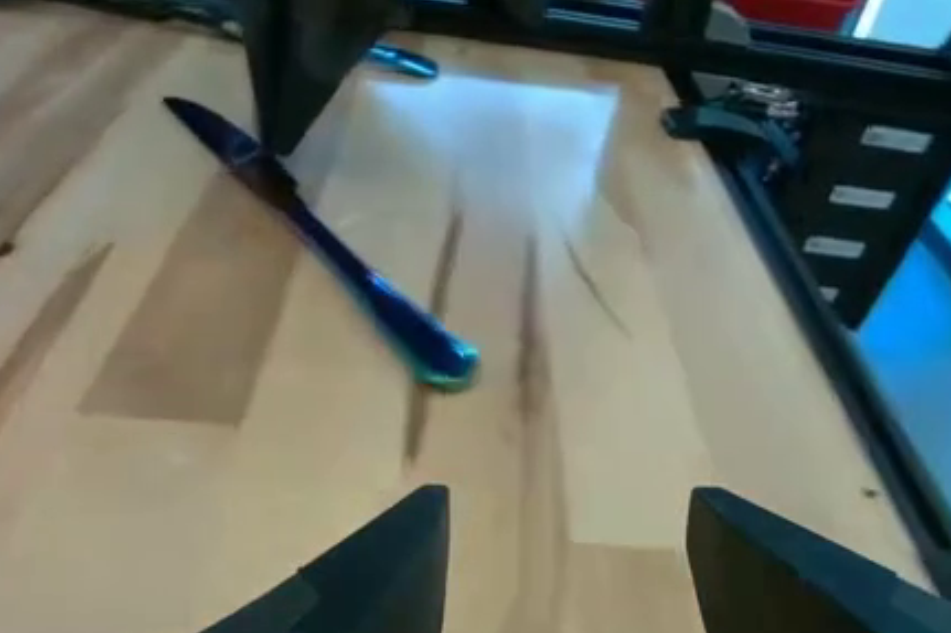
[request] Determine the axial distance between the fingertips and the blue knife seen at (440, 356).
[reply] 11.5 cm
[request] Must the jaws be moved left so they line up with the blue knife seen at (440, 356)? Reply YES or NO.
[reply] YES
